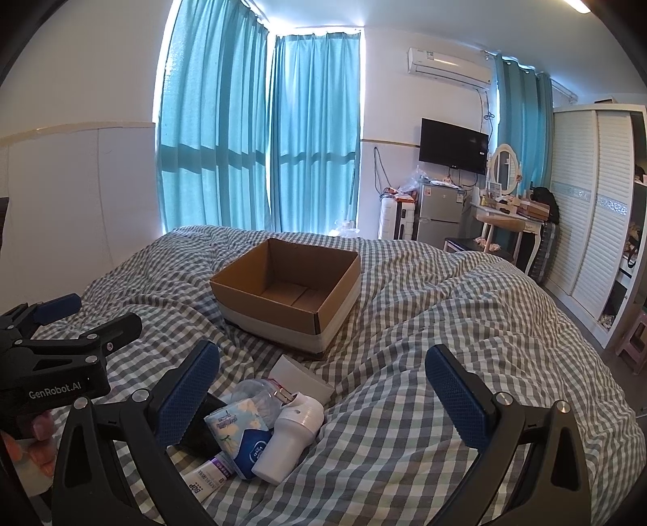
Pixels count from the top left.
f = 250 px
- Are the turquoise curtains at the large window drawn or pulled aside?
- The turquoise curtains are drawn across most of the window.
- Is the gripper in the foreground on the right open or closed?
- The gripper is open, with its two jaws spread well apart.
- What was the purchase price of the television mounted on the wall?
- The purchase price of the television cannot be determined from the photo.
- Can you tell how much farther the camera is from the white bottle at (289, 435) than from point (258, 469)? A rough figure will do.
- 0.04 meters
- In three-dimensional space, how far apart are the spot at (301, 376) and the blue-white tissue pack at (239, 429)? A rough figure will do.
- 0.10 meters
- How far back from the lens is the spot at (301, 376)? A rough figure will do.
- 0.28 meters
